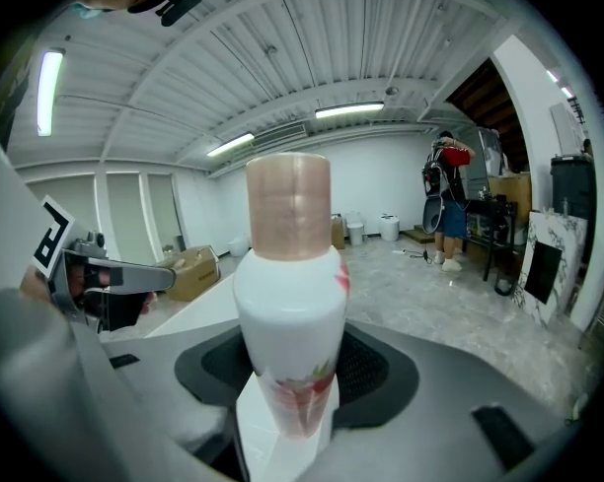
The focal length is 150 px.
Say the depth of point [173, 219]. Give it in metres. Somewhere near 2.724 metres.
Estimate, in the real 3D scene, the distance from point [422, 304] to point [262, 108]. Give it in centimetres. Close to 327.8 centimetres.
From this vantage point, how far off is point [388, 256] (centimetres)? I'd say 219.6 centimetres.
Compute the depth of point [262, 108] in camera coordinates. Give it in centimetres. It's roughly 186.3 centimetres from the lens.
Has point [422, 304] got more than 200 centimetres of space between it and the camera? No
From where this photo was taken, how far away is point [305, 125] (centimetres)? Point [305, 125] sits about 271.4 centimetres away.
